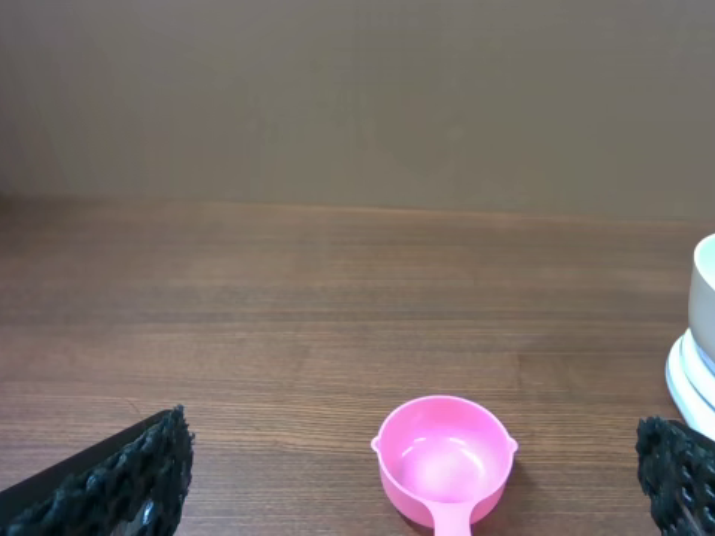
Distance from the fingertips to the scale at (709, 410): 28.3 centimeters.
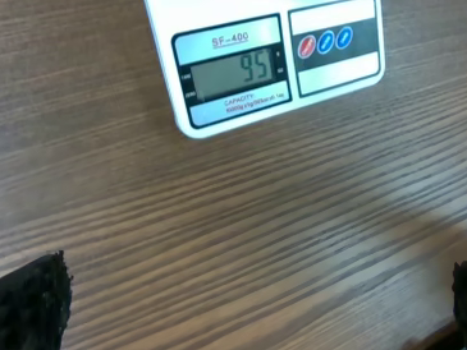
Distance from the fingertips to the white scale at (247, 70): 16.9 centimeters.
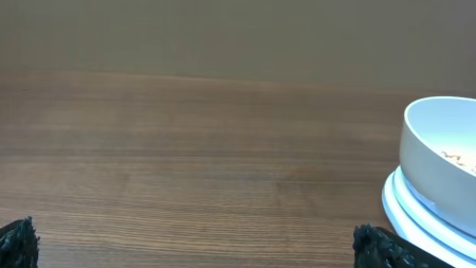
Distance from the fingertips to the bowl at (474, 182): 24.2 centimeters.
